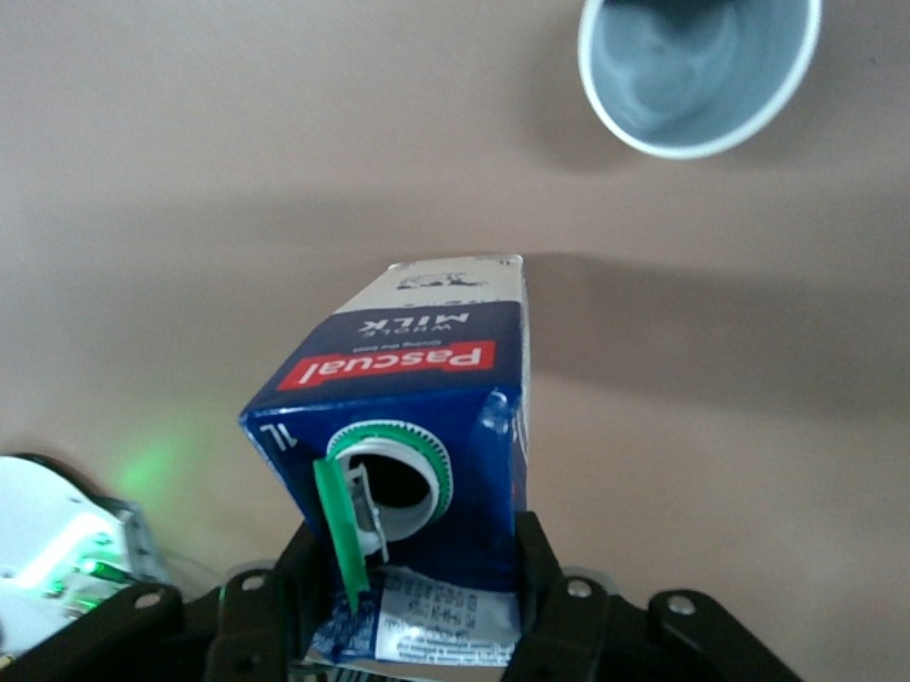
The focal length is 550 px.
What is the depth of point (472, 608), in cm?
13.1
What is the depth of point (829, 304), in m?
0.327
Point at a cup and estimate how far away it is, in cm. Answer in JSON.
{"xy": [684, 77], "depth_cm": 28.9}
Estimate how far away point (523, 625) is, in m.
0.128
